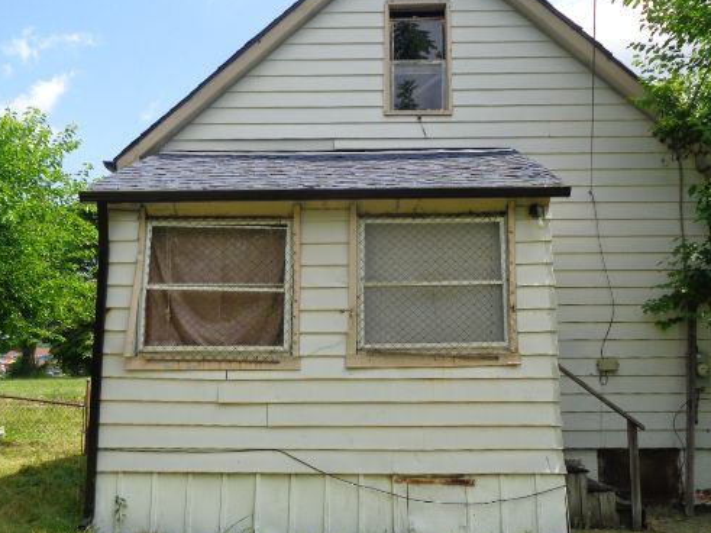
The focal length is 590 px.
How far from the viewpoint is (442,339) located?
553 centimetres

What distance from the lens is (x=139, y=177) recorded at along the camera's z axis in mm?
6055

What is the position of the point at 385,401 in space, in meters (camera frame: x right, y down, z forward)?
(0.28, 1.25, 5.38)

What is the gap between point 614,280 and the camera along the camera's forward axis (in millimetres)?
6969

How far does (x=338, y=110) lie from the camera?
293 inches

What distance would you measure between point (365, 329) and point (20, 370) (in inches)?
1644

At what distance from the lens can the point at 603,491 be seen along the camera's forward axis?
5.84 meters

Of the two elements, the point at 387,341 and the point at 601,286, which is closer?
the point at 387,341

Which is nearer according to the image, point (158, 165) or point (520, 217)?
point (520, 217)

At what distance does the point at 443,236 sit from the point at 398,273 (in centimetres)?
57

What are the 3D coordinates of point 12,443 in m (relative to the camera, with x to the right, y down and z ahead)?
(-6.07, 3.14, 10.44)

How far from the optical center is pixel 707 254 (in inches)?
261

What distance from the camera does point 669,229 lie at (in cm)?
702

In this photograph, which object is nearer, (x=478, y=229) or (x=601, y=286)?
(x=478, y=229)

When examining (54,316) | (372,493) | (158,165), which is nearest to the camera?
(372,493)

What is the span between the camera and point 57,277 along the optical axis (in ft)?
38.1

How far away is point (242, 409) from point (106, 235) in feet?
6.91

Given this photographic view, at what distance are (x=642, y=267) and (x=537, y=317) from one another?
240 centimetres

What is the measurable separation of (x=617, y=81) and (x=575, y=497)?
4952 millimetres

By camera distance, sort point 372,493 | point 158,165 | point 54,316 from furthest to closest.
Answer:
point 54,316, point 158,165, point 372,493

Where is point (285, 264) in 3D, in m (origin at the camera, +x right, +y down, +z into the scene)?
(-0.67, -0.02, 5.64)

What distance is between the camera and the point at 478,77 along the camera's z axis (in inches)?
292

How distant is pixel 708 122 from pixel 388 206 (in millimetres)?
4061
